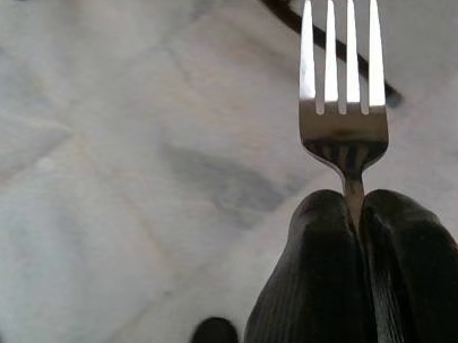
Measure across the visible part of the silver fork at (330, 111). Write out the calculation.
True size ≈ 2.2 cm
Opposite edges: (298, 114), (384, 108)
Size in the image = √((384 − 298)² + (114 − 108)²) = 86 px
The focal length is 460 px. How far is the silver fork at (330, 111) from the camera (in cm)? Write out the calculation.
Distance = focal length × true size ÷ size in the image = 460 × 2.2 ÷ 86 = 11.8 cm
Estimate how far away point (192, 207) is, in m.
0.674
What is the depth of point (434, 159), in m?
0.723
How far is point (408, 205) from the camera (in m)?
0.081
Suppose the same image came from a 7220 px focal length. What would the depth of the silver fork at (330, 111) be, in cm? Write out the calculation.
Distance = focal length × true size ÷ size in the image = 7220 × 2.2 ÷ 86 = 184.7 cm
